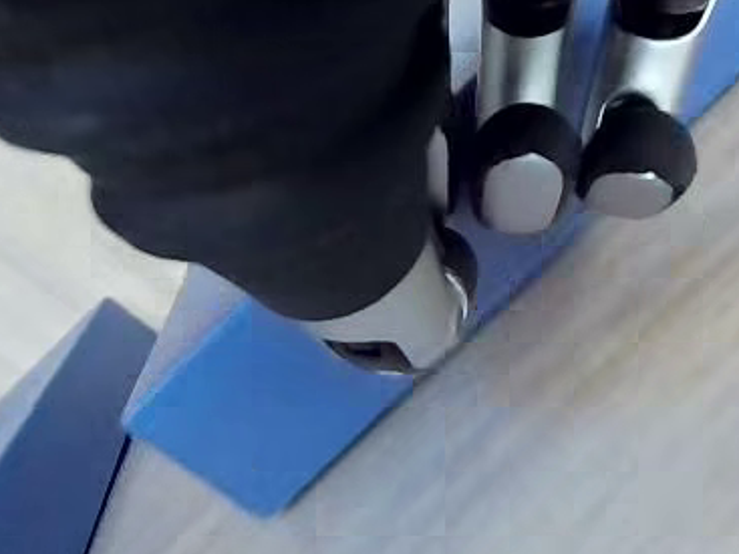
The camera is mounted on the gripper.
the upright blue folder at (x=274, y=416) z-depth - 14 centimetres
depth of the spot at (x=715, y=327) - 10 centimetres
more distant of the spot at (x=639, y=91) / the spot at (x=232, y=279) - The spot at (x=639, y=91)
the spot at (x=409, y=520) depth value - 13 centimetres
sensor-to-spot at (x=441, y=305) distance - 9 centimetres
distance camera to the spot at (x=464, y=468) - 12 centimetres
